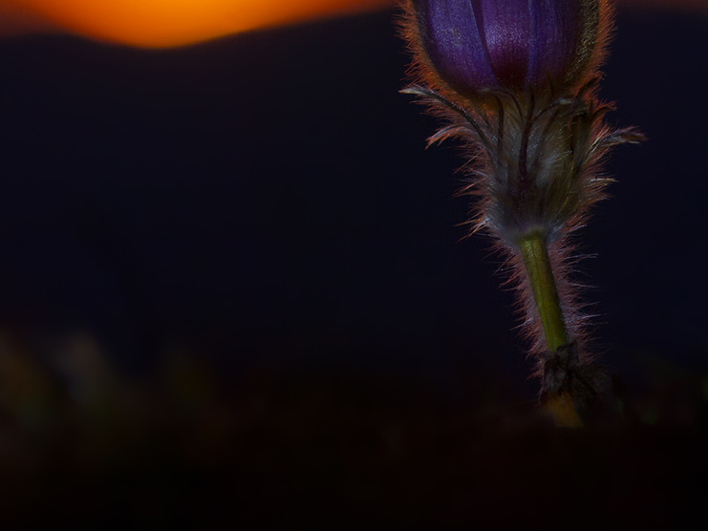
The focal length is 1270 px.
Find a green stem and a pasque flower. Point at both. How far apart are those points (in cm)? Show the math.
Green stem: pixel (544, 289), depth: about 23.0 cm
Pasque flower: pixel (517, 86), depth: about 22.8 cm
Offset across the image: about 3.7 cm
Depth offset = 23.0 - 22.8 = 0.2 cm
Total distance = sqrt(offset across the image^2 + depth offset^2) = sqrt(3.7^2 + 0.2^2) = 3.7 cm
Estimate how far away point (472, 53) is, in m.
0.226
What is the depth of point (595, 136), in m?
0.238
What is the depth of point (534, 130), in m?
0.230
